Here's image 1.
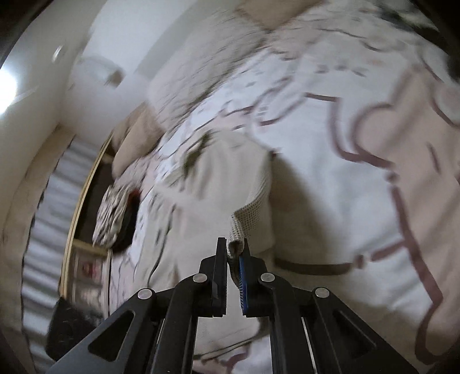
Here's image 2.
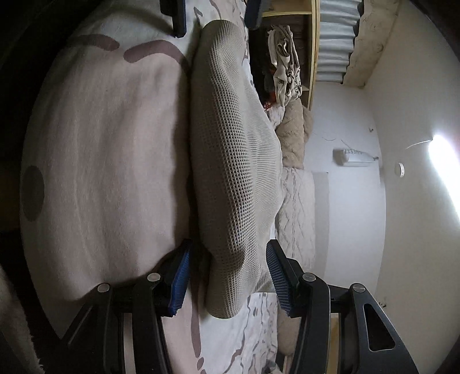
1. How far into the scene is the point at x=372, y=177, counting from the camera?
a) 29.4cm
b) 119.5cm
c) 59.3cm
b
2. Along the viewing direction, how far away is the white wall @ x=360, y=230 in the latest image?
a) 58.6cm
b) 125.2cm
b
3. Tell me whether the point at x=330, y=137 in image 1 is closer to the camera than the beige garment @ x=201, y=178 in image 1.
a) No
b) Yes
b
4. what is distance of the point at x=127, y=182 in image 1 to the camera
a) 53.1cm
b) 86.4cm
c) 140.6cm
b
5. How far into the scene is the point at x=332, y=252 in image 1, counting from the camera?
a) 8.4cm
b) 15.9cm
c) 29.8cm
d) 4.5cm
b
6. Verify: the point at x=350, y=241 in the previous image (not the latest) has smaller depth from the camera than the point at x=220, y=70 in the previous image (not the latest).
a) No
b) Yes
b
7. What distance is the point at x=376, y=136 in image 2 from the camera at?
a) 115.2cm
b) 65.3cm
a
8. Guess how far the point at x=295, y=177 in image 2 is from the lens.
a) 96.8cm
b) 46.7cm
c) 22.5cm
a
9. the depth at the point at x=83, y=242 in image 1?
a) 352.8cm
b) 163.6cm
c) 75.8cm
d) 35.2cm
c
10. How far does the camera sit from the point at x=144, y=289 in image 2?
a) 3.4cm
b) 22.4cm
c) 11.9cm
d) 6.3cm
d
